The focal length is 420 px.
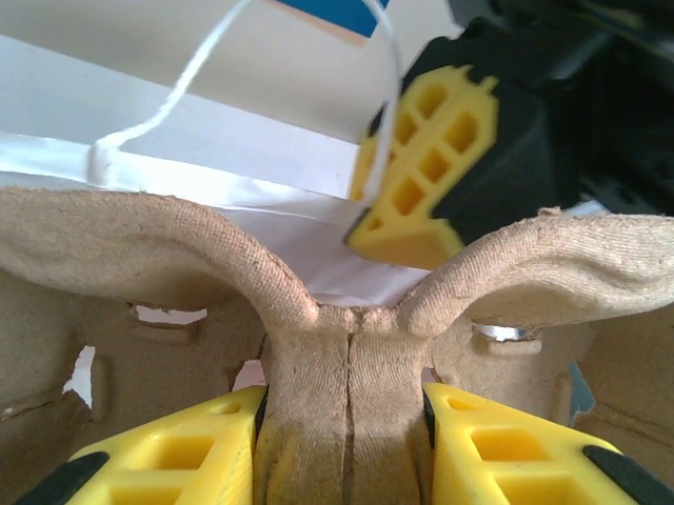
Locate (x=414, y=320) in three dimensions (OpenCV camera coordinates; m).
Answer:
(0.013, 0.012, 0.071)

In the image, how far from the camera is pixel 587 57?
0.10m

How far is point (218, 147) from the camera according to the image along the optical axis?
49.5 cm

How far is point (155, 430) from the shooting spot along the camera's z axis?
0.07 m

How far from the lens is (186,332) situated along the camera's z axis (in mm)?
101

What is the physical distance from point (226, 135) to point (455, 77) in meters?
0.44

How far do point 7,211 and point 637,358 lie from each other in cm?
14.3

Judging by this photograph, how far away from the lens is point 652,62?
9.5 cm

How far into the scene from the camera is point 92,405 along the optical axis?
0.10 metres

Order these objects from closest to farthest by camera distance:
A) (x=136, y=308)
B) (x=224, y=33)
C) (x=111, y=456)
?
(x=111, y=456) < (x=136, y=308) < (x=224, y=33)

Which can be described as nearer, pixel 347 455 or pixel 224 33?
pixel 347 455

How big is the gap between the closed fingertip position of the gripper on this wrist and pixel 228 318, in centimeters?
3.5

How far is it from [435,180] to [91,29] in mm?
557

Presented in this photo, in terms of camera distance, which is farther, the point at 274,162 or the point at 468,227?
the point at 274,162

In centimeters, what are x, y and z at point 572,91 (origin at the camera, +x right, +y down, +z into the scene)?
(5.8, -4.0, 10.1)

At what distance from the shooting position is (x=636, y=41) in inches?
3.80

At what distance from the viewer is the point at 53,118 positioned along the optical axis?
1.403 feet

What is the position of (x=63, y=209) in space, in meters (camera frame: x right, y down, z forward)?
(-0.047, -0.007, 0.070)

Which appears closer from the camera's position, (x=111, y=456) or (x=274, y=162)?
(x=111, y=456)

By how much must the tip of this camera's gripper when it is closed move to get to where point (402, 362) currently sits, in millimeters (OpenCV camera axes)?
(10, -15, -19)

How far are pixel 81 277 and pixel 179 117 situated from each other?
0.47 metres

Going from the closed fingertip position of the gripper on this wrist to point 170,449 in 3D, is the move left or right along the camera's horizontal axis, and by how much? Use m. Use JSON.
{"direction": "left", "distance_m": 0.030}

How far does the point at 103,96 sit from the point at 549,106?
19.83 inches

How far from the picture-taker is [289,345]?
0.07m

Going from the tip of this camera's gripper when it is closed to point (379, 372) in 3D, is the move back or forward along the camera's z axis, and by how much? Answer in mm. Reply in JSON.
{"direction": "back", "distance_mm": 21}

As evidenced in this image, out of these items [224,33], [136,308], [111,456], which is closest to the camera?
[111,456]

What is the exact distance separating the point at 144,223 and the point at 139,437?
36 mm
